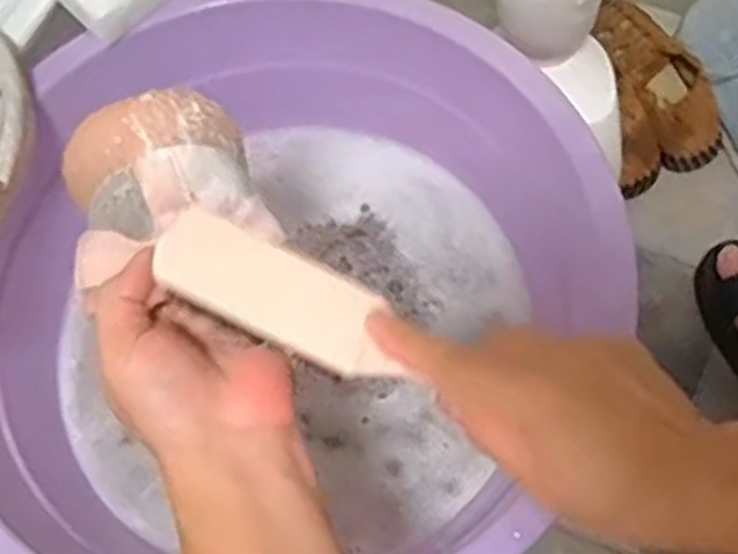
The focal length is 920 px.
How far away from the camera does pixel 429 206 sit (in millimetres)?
726

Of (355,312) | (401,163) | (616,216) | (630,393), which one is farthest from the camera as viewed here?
(401,163)

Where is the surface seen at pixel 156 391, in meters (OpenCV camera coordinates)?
(-0.085, 0.046, 0.375)

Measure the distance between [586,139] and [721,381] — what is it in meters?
0.381

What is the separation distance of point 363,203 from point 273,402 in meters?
0.364

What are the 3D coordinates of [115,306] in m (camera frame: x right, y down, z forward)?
(-0.106, 0.012, 0.393)

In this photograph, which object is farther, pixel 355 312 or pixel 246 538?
pixel 355 312

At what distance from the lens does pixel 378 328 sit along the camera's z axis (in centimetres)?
38.9

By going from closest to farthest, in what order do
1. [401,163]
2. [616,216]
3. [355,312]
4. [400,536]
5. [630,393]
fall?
[630,393]
[355,312]
[616,216]
[400,536]
[401,163]

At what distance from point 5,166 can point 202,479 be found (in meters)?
0.310

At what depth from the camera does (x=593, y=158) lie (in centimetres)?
59.2

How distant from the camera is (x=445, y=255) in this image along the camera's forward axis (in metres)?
0.709

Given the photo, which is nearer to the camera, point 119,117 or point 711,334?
point 119,117

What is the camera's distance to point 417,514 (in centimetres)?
63.6

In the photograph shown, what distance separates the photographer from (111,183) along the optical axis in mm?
406

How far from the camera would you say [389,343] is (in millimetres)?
383

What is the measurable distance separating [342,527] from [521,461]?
0.308 meters

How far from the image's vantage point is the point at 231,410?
0.380 meters

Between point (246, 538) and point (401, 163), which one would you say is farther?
point (401, 163)

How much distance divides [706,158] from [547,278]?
1.187 ft

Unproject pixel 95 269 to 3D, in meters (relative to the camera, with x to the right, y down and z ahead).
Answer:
(-0.119, -0.003, 0.408)

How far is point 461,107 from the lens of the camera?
67.3 cm

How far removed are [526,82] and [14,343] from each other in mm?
388
